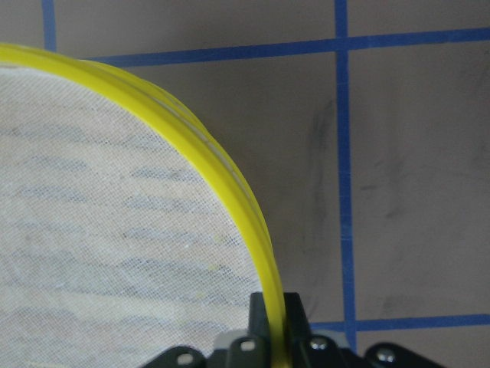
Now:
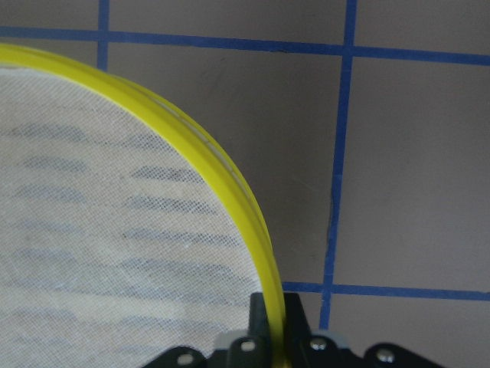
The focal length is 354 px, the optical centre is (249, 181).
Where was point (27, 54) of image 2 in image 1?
moved
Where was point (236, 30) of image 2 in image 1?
out of view
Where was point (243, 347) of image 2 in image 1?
on the gripper
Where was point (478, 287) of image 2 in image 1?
out of view
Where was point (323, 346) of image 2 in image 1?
on the gripper
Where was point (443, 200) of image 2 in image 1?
out of view
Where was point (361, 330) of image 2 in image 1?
out of view
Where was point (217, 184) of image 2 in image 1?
moved
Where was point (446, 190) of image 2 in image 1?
out of view
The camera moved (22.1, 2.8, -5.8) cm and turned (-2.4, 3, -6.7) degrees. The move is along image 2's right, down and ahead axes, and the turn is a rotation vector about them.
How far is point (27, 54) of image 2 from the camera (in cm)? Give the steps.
In image 1: it moved, so can't triangulate
Depth ~ 11.0 cm
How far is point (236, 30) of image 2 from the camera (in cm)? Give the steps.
In image 1: out of view, so can't triangulate
Depth ~ 33.9 cm
